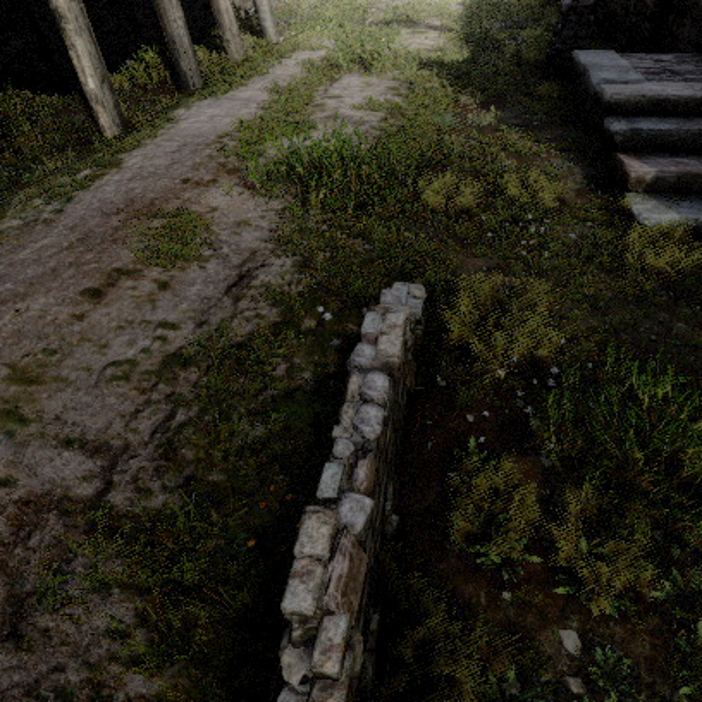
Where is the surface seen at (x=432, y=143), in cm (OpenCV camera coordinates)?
(111, -275, 714)

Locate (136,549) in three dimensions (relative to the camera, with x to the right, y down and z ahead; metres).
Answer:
(-1.16, 1.10, 3.24)

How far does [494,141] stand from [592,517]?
618 cm

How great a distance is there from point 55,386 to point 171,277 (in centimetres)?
145

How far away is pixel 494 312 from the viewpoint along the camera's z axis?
4.68 metres

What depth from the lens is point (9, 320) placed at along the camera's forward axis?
16.5 feet

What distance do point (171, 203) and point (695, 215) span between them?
575 centimetres

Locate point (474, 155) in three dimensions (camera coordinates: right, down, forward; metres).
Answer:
(1.70, -2.67, 7.29)

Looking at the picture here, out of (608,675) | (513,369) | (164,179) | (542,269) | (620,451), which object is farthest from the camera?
(164,179)

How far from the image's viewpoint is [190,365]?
4.35 metres

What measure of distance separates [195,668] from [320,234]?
404cm

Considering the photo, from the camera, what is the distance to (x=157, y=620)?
300 centimetres

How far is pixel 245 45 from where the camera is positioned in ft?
42.1

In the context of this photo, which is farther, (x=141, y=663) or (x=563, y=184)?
(x=563, y=184)

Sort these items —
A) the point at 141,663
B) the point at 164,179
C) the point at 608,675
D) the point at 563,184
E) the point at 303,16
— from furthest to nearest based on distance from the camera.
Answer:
the point at 303,16, the point at 164,179, the point at 563,184, the point at 141,663, the point at 608,675

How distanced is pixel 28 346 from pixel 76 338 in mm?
360

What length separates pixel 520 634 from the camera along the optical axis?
8.42 feet

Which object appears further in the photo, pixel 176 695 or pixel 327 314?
pixel 327 314

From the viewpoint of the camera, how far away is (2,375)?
4.53 m

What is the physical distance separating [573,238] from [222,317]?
364 centimetres

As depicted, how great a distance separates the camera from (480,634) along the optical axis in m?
2.67

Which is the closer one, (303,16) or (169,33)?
(169,33)

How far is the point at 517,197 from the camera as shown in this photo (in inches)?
243
